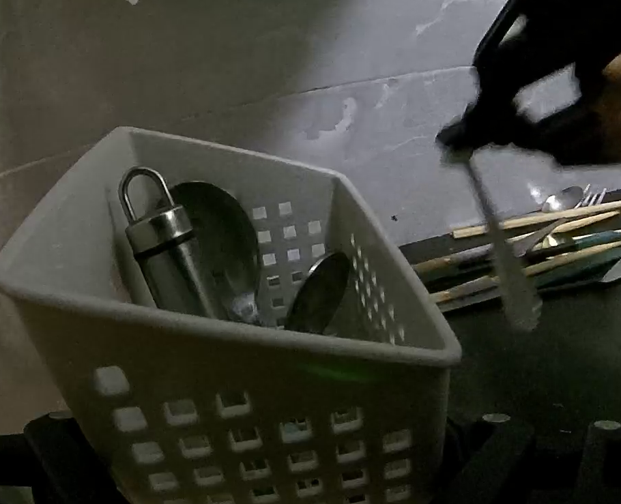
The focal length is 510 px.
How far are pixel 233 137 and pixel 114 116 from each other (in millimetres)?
88

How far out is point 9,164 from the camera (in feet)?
1.065

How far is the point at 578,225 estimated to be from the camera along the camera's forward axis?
404 millimetres

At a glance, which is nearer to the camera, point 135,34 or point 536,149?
point 536,149

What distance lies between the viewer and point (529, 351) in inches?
11.30

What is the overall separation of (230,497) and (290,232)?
10.8 centimetres

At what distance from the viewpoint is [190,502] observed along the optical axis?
97mm

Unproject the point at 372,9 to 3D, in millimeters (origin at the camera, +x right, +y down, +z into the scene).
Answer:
(47, -179, 346)

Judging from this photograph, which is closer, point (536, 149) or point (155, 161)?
point (155, 161)

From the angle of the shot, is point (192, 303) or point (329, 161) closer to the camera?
point (192, 303)

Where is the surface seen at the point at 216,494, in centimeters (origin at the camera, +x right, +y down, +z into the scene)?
(-1.9, 5.1, 9.7)

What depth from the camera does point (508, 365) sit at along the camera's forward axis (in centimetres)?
28.0

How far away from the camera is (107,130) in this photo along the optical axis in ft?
1.102

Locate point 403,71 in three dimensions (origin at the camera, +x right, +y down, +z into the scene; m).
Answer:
(0.072, -0.139, 0.371)

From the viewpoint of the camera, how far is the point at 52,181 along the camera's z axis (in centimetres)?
33.9

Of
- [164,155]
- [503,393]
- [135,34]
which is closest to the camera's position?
[164,155]

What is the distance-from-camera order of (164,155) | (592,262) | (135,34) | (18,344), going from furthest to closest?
(18,344), (592,262), (135,34), (164,155)

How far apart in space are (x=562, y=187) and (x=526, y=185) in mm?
48

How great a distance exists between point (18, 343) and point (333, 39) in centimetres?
35.7

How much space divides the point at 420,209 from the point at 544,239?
108mm

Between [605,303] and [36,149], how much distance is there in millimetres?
418

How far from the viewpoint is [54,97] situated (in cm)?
31.6

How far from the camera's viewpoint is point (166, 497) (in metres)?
0.096
